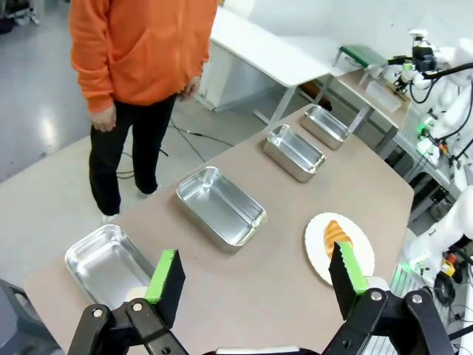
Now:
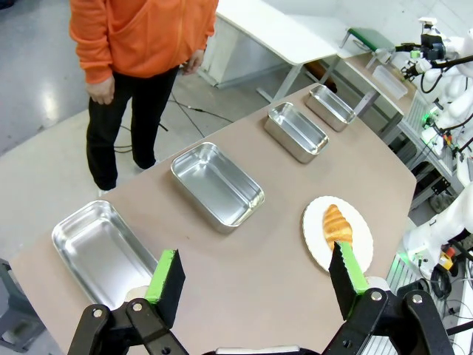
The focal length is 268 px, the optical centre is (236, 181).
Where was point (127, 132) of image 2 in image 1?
[129, 158]
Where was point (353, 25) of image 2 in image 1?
[344, 43]
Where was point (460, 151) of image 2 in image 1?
[457, 159]
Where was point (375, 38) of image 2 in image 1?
[367, 54]
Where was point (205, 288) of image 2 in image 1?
[213, 305]
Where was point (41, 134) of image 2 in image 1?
[43, 160]
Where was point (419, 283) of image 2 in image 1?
[422, 290]
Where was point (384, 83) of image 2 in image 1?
[378, 98]
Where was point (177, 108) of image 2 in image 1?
[177, 133]
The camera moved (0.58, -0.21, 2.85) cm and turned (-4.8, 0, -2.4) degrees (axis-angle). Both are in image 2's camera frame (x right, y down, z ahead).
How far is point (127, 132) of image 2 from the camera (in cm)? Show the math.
Match in image 1: (129, 158)
Lens distortion: too large to triangulate
Depth: about 163.7 cm
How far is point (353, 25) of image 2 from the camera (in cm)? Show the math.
Match in image 1: (344, 43)
Lens distortion: too large to triangulate
Depth: about 249.7 cm
